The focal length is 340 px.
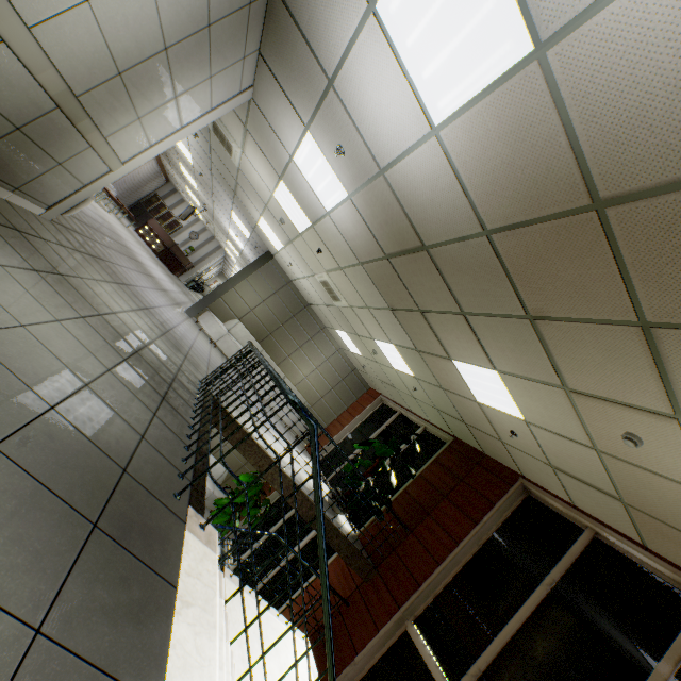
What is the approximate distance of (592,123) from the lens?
1984mm

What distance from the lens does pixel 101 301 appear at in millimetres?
3854

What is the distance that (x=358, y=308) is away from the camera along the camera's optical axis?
7777 millimetres

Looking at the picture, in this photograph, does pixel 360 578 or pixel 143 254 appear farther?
pixel 143 254

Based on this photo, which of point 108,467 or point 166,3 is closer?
point 108,467

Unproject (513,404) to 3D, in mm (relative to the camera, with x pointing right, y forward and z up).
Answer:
(2529, 4980, -942)

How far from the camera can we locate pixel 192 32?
3195 mm

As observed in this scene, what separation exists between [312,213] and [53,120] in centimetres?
379

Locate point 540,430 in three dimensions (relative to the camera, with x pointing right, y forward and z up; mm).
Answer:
(2845, 4855, -1282)

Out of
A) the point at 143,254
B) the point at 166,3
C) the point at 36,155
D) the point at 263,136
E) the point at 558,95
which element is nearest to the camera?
the point at 558,95

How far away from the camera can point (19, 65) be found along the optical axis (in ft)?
7.89

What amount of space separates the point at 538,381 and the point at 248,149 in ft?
21.2

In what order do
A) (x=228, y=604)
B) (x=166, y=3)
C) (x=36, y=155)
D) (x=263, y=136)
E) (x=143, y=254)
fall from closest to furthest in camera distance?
1. (x=166, y=3)
2. (x=36, y=155)
3. (x=228, y=604)
4. (x=263, y=136)
5. (x=143, y=254)

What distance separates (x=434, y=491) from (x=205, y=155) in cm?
1054

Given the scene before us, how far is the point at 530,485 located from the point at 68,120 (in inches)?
326

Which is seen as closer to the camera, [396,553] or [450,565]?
[450,565]

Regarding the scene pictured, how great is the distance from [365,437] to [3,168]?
9924 mm

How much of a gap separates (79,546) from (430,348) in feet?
17.8

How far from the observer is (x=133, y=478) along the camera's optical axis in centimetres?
195

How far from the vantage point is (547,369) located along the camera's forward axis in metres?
3.81

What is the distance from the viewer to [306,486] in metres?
6.75

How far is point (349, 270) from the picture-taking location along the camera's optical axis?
664 centimetres

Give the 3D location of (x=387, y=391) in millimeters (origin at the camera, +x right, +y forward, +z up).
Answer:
(1543, 11094, -1647)
